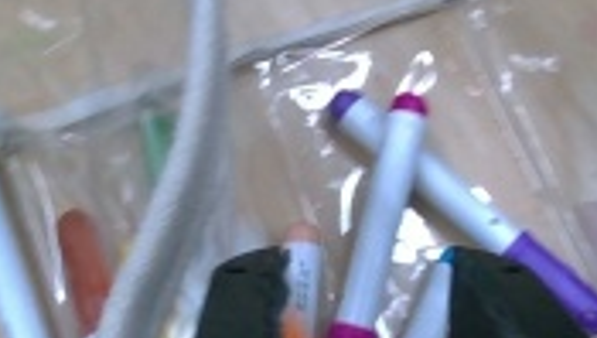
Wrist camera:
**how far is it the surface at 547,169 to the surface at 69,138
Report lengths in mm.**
192 mm

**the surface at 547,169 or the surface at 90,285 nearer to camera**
the surface at 90,285

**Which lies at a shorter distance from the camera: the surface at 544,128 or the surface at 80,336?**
the surface at 80,336

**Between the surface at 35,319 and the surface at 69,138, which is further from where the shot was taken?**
the surface at 69,138

